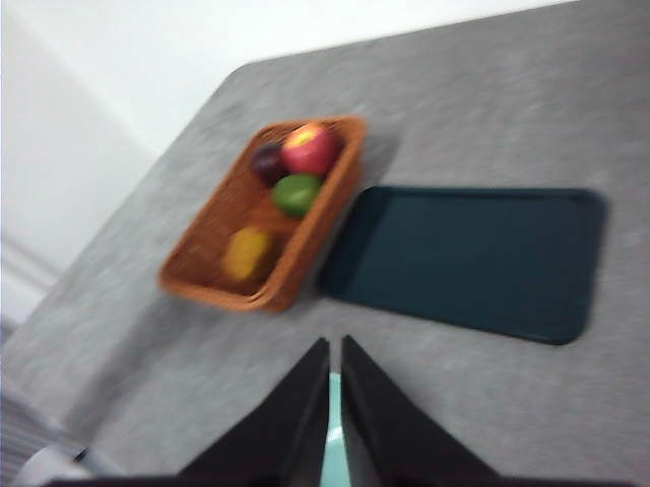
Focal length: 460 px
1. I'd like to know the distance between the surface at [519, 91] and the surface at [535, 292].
Best guess: 29.4 cm.
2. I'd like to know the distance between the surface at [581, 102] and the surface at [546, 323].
The distance is about 28.1 cm.
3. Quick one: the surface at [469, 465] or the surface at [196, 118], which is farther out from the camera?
The surface at [196, 118] is deeper.
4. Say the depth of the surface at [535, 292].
Approximately 39.7 cm.
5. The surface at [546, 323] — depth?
About 37.6 cm from the camera.
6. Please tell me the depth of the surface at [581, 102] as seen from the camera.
Somewhere near 51.4 cm.
